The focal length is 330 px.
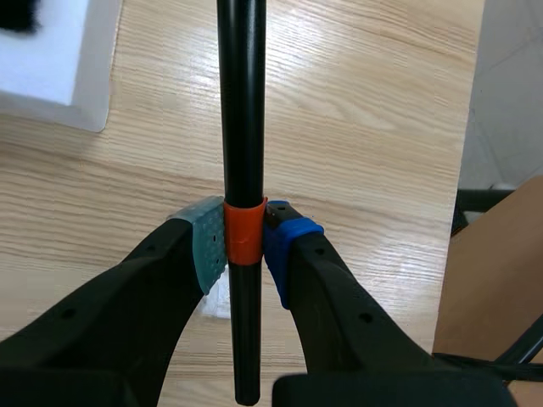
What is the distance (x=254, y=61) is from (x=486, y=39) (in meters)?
1.600

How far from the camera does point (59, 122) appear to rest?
0.235 meters

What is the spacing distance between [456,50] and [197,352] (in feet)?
1.260

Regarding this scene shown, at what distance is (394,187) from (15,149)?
0.317m

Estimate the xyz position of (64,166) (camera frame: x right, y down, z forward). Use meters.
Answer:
(-0.159, -0.026, 0.245)

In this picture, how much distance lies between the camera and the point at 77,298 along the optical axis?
67mm

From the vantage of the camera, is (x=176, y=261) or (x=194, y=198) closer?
(x=176, y=261)

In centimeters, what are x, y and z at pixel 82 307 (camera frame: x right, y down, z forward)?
(-3.8, 2.1, 6.4)

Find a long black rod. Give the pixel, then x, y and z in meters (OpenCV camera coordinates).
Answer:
[242,102], at (-0.010, -0.029, 0.095)

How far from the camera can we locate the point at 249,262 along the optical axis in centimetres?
12.0

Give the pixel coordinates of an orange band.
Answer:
(243,235)

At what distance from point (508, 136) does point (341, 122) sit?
1377 millimetres

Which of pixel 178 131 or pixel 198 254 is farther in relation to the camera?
pixel 178 131

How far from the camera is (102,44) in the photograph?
0.217m

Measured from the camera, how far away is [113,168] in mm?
255

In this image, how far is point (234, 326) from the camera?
0.437ft

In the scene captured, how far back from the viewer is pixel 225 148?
105mm

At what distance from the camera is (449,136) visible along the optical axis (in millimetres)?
340

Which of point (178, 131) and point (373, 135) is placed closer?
point (178, 131)
